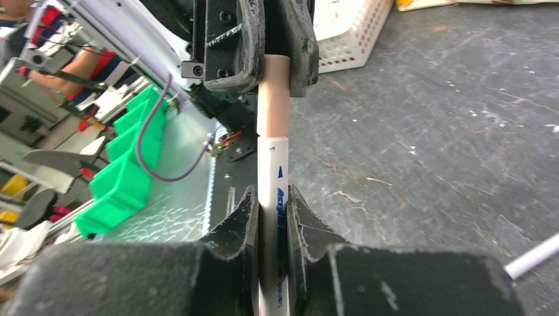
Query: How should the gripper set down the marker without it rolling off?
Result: Lower it gently onto a flat spot and let go only once it is resting still.
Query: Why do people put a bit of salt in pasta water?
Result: It seasons the pasta as it cooks.
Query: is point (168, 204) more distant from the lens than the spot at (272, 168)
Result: yes
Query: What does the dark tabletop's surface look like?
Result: It is dark grey with scuffs, scratches and small pale specks.
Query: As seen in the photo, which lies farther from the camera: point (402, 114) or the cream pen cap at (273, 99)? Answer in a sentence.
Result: Point (402, 114) is the more distant one.
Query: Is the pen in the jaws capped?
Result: Yes, it looks capped.
